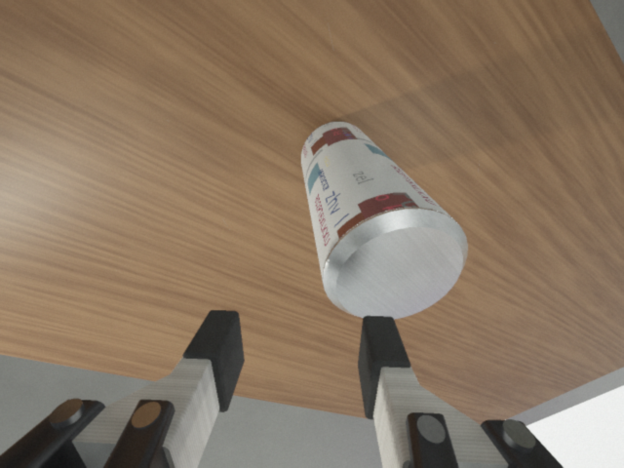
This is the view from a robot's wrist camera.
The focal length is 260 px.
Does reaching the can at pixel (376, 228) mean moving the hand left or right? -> right
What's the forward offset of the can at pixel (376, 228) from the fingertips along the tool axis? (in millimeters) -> 13
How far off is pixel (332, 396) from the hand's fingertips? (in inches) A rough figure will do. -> 17
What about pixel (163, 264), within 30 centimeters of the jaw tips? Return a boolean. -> True
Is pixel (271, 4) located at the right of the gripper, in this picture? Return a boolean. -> False
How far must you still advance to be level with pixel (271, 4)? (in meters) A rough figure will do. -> 0.12
